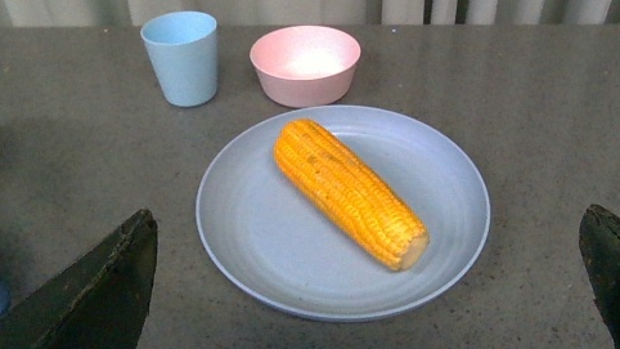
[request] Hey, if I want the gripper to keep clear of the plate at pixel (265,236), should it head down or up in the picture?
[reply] up
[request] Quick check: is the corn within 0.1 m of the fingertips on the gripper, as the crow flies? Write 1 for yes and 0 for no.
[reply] 0
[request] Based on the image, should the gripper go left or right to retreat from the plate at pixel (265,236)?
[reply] right
